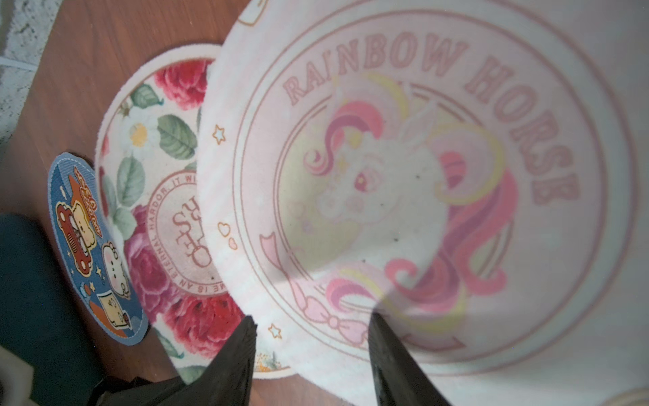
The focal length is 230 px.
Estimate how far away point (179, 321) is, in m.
0.164
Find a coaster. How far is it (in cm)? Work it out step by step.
Position in the image: (91, 255)
Endpoints: (56, 157), (124, 343)
Apparent size = sqrt((124 - 56)^2 + (343 - 157)^2) = 198 px
True size: about 18.2 cm
Depth = focal length * true size / apparent size = 230 * 18.2 / 198 = 21.1 cm
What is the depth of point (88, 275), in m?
0.236
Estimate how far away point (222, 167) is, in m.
0.115
